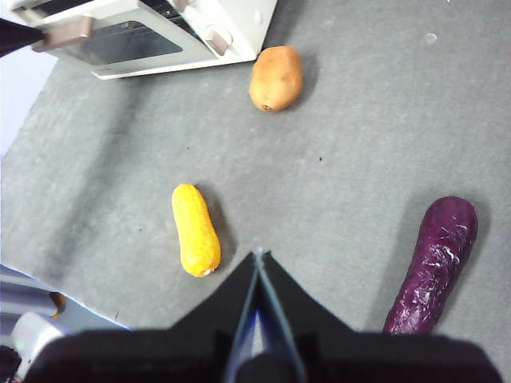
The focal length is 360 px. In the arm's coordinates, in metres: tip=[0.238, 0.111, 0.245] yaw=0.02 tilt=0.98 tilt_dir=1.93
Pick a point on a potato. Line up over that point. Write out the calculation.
Potato: at (275, 77)
Going straight down, the gripper lands at: (379, 342)
Error right in the image ≈ -0.062 m
Error up in the image ≈ 0.288 m
Image right, in the arm's axes = (cos(yaw), sin(yaw)) = (cos(0.02), sin(0.02)) = (1.000, 0.020)
Image up, in the arm's axes = (-sin(yaw), cos(yaw)) = (-0.020, 1.000)
Move = error right × image right + error up × image up = -0.062 × (1.000, 0.020) + 0.288 × (-0.020, 1.000) = (-0.068, 0.287) m
Target = tip + move = (0.238, 0.111) + (-0.068, 0.287) = (0.170, 0.398) m
Length of the move = √((-0.068)² + 0.287²) = 0.295 m
Lined up already (within 0.02 m)? 0.295 ≥ 0.02, so no
